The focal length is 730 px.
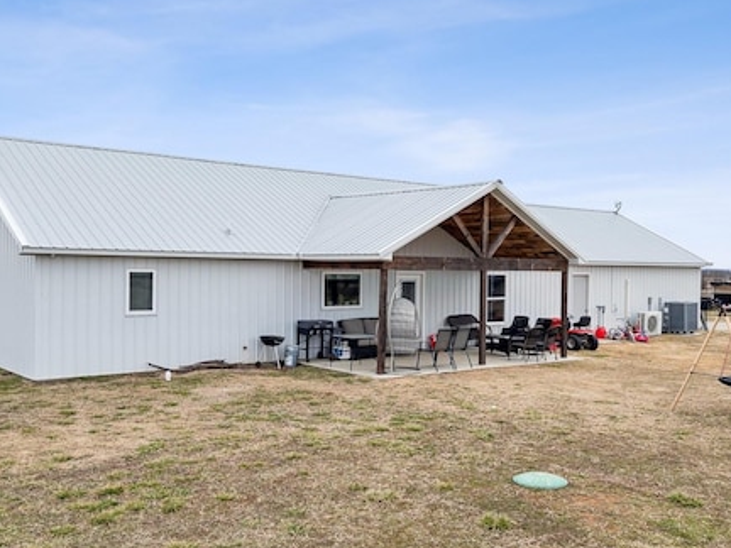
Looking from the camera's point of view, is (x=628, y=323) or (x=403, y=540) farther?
(x=628, y=323)

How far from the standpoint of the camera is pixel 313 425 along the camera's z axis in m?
9.38

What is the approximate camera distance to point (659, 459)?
7739 mm

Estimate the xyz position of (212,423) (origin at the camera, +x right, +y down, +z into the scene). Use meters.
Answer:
(-1.96, 1.93, 9.51)

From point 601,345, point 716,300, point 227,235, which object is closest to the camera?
point 227,235

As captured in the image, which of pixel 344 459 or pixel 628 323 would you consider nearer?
pixel 344 459

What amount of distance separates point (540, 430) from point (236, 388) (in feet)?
17.7

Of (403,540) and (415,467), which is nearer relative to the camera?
(403,540)

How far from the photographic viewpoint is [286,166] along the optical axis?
20.2m

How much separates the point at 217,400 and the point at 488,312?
9674mm

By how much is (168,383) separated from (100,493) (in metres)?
6.27

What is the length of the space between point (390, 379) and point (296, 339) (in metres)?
3.14

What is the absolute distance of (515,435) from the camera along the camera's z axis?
884cm

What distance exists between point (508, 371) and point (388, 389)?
11.2ft

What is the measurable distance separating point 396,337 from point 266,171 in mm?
6585

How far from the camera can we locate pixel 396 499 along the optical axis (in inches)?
250

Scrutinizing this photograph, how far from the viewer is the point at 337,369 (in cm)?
1431

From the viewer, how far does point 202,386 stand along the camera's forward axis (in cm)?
1246

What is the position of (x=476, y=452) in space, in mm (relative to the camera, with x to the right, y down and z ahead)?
(1224, 1969, 8001)

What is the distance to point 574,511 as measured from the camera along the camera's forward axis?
238 inches

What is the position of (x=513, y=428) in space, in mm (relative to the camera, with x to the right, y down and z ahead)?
(1887, 1971, 9217)

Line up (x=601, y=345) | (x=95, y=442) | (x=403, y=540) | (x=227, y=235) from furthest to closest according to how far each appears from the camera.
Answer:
(x=601, y=345) > (x=227, y=235) > (x=95, y=442) > (x=403, y=540)

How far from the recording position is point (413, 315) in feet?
50.9
